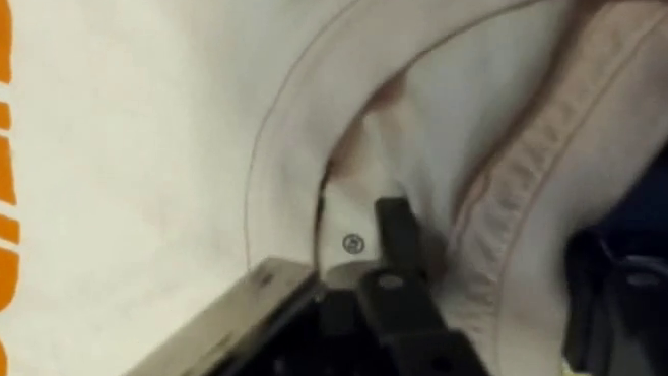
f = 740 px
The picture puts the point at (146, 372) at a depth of 10.3 centimetres.
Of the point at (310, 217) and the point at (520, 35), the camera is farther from the point at (310, 217).
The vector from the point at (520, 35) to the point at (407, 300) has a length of 6.6 centimetres.
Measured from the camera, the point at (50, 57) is 19.7 centimetres away.
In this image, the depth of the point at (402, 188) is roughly 17.1 centimetres.
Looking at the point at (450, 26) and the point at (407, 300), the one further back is the point at (450, 26).
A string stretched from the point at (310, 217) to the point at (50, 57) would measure 8.2 centimetres.
